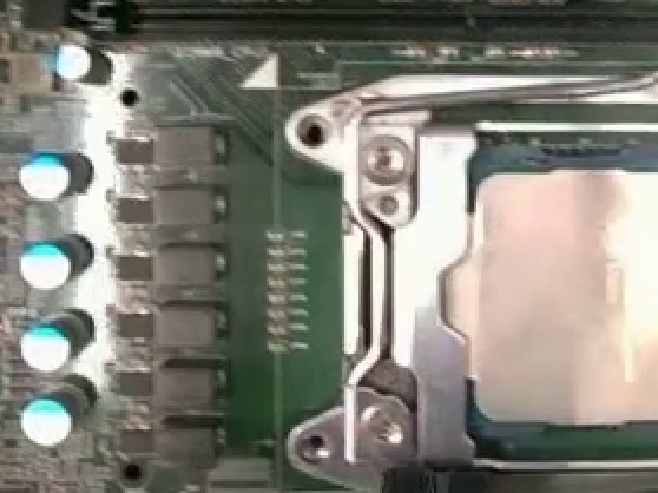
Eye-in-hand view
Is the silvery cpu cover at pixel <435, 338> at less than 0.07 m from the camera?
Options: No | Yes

No

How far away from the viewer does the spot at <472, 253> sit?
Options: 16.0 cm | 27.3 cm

16.0 cm

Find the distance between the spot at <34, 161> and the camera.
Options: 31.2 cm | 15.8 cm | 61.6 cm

15.8 cm

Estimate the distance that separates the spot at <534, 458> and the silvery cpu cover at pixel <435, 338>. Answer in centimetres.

2.8 cm

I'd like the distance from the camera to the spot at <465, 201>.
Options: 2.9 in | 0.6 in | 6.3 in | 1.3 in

6.3 in

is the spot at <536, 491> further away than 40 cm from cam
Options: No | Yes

No

